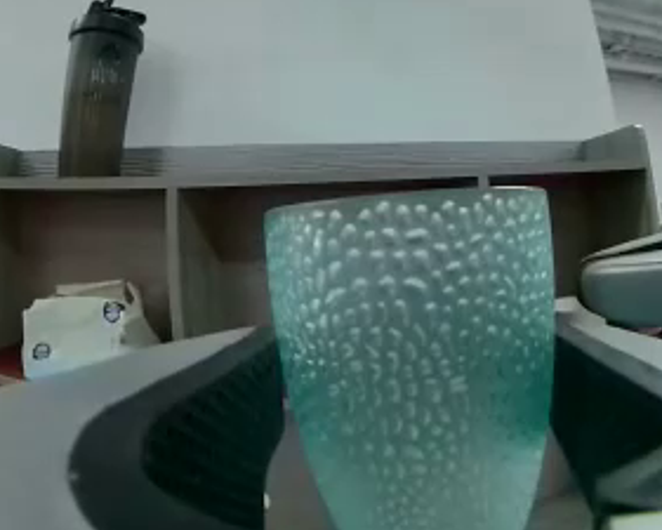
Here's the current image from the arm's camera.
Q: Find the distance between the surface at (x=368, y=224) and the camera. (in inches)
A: 3.1 inches
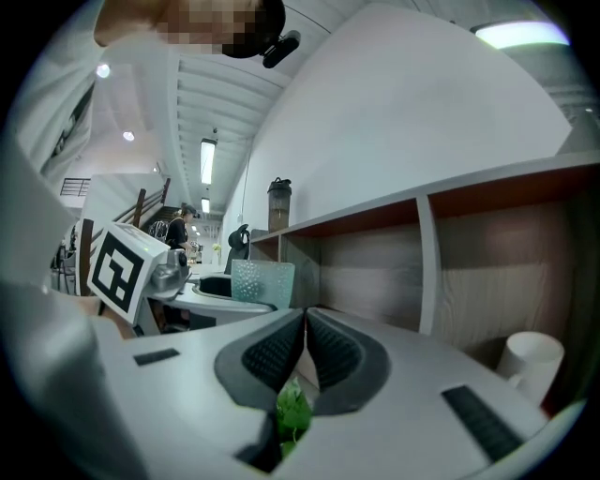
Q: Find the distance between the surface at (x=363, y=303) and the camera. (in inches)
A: 11.4 inches
